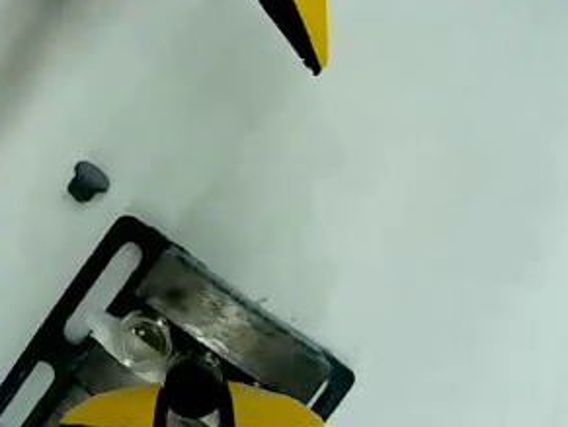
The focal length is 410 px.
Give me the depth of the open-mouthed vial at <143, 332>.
The z-distance from the camera to the open-mouthed vial at <143, 332> is 13.6 cm.
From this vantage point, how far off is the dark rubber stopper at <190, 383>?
Along the camera's viewing axis, the dark rubber stopper at <190, 383> is 11.8 cm out.
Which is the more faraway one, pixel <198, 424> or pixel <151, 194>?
In this photo, of pixel <198, 424> and pixel <151, 194>, the more distant one is pixel <151, 194>.
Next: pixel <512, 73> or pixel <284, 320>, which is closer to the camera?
The nearer to the camera, of pixel <512, 73> and pixel <284, 320>, is pixel <284, 320>.
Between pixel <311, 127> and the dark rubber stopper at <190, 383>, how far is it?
A straight line from the dark rubber stopper at <190, 383> to pixel <311, 127> would be 13.6 cm long.
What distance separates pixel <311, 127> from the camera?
The scene depth at pixel <311, 127> is 20.6 cm.
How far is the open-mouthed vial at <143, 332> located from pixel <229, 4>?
Going straight from the open-mouthed vial at <143, 332> to pixel <229, 4> covers 17.4 cm.
